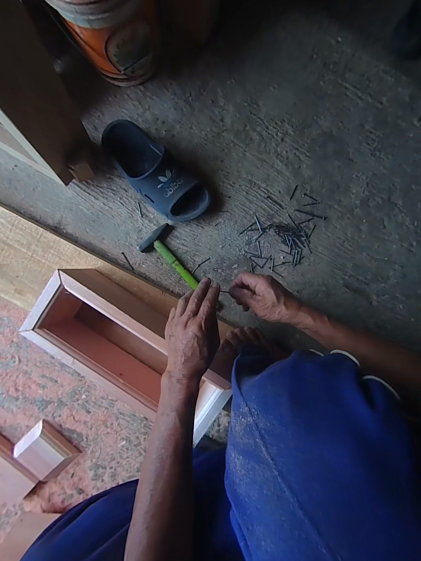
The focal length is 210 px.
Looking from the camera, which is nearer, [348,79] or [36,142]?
[36,142]

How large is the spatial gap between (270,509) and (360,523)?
4.0cm

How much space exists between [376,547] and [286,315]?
10.74 inches

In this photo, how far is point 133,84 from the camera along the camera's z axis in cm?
49.7

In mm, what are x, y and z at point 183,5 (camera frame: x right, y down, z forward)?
(-53, -547, 428)

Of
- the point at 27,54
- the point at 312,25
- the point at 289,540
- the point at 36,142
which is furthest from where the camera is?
the point at 312,25

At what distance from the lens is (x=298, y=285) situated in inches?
20.98

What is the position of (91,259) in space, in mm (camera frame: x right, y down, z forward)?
(-276, -48, 500)

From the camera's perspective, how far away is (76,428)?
0.564 metres

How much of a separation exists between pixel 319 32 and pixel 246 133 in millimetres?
272

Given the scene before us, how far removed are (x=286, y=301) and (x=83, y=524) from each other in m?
0.423

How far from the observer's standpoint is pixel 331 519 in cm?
10.0

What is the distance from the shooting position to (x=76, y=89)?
1.655 ft

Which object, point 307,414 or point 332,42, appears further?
point 332,42

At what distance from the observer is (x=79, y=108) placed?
50.2 cm

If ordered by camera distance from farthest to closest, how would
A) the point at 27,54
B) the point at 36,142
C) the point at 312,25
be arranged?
1. the point at 312,25
2. the point at 36,142
3. the point at 27,54

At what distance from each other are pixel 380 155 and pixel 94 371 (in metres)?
0.774

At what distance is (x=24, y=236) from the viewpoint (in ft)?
1.629

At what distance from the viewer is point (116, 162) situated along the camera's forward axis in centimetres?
48.3

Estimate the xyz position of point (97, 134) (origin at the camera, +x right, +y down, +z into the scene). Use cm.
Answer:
(-26.8, -34.4, 50.8)

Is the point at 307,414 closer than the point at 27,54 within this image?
Yes

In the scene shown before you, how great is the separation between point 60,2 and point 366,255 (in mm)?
741

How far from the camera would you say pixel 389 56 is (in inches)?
19.76
